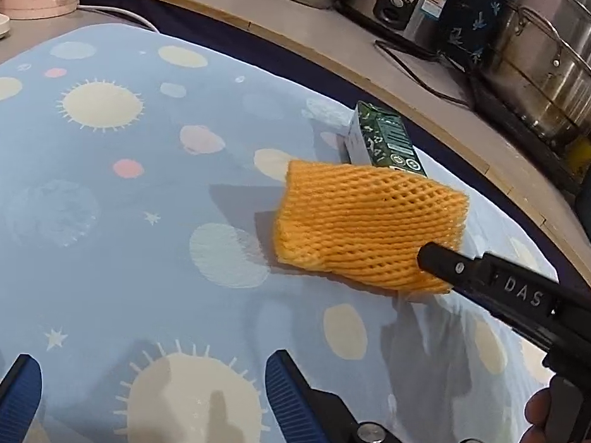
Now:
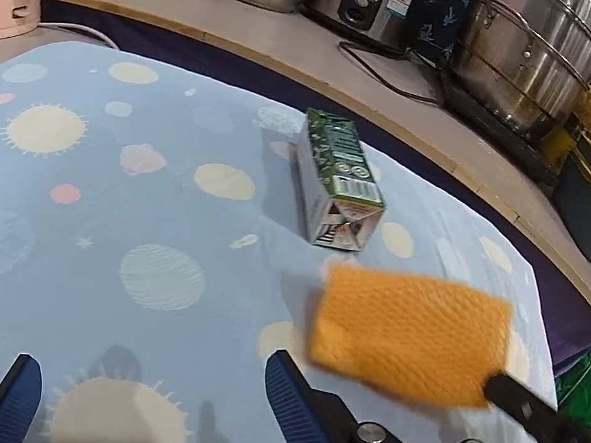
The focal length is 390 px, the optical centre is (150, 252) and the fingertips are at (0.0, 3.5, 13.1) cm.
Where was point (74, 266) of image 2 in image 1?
[138, 240]
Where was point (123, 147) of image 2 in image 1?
[182, 127]
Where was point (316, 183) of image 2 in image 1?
[372, 173]
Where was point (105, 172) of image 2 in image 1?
[165, 150]
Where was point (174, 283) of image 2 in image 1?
[241, 262]
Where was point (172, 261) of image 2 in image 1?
[238, 240]
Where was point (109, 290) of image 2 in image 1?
[177, 266]
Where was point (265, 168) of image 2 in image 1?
[317, 156]
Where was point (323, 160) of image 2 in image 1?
[378, 151]
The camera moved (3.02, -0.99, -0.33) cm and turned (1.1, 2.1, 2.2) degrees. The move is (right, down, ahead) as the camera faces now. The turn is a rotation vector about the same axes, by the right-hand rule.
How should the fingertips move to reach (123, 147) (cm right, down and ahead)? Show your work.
In image 1: (182, 127)
Lens distortion: small
Corrected for the turn = (182, 127) rotated by (-1.1, -2.1, -2.2) degrees = (163, 135)
Shift in x = 163 - 123 = 40 px
Pixels from centre = 163 - 150 = 13 px
Depth = (focal length * move right - pixels from centre * move ahead) / shift = (390 * 3.02 - 13 * (-0.33)) / 40 = (1177.8 - (-4.29)) / 40 = 1182.09 / 40 = 29.6 cm
Right of the camera: about -2.1 cm
Down from the camera: about -8.2 cm
Offset = (right, down, depth) - fingertips = (-2.1, -8.2, 29.6) - (0.0, 3.5, 13.1) = (-2.1, -11.7, 16.5) cm
Is that point where the fingertips would close? no
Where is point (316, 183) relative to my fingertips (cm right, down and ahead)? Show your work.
In image 1: (372, 173)
Lens distortion: too large to triangulate
Depth: about 25.4 cm
Right of the camera: about 11.7 cm
Down from the camera: about -4.9 cm
Offset = (right, down, depth) - fingertips = (11.7, -4.9, 25.4) - (0.0, 3.5, 13.1) = (11.7, -8.4, 12.3) cm
Is that point where the fingertips would close? no
